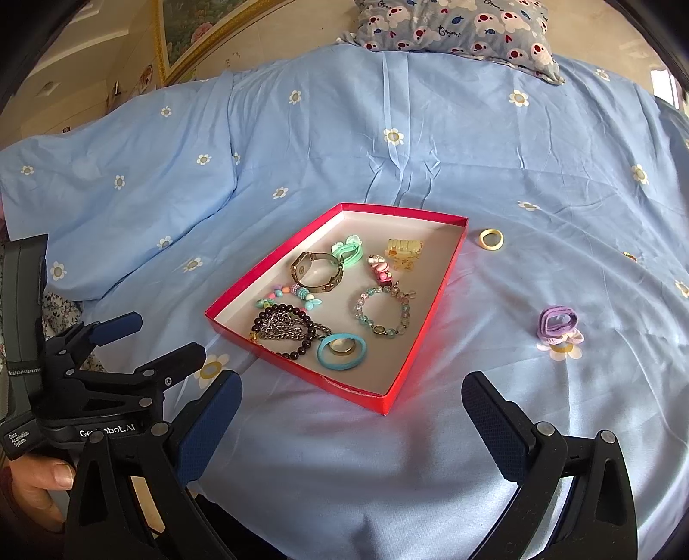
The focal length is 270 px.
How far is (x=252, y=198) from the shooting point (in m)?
0.689

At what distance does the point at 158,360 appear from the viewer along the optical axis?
0.122 metres

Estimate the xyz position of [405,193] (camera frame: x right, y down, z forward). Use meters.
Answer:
(0.112, -0.206, 0.500)

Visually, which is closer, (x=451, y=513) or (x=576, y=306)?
(x=451, y=513)

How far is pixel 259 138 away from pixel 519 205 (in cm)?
73.4

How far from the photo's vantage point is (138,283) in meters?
0.464

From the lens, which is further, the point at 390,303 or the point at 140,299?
the point at 140,299

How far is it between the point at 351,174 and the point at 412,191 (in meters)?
0.159

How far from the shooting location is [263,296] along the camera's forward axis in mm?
306

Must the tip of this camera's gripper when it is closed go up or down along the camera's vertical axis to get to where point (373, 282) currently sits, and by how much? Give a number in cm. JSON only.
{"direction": "up", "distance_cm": 5.1}

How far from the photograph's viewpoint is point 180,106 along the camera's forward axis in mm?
633

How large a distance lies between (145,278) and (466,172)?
742 mm

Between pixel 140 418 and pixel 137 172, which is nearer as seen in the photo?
pixel 140 418

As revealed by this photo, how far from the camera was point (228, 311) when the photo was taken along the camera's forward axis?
281 millimetres

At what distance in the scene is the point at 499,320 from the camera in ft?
0.705

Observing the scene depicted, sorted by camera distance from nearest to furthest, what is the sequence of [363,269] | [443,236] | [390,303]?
[390,303], [363,269], [443,236]

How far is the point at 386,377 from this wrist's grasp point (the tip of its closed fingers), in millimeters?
76

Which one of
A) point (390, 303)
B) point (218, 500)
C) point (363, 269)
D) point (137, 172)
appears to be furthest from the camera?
point (137, 172)

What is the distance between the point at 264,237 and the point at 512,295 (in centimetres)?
41.3

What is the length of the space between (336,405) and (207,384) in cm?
12.9

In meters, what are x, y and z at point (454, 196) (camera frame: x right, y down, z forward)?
(0.195, -0.185, 0.443)

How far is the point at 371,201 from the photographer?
524 millimetres

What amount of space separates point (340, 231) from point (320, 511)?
36.7 cm

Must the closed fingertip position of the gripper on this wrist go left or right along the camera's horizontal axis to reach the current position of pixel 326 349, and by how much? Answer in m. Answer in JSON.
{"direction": "left", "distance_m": 0.022}

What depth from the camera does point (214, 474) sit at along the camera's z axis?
139 mm

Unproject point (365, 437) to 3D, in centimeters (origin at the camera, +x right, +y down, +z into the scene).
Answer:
(1.0, 9.3, 15.6)

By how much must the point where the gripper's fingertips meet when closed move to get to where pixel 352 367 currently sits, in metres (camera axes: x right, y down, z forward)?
(0.001, 0.021, 0.080)
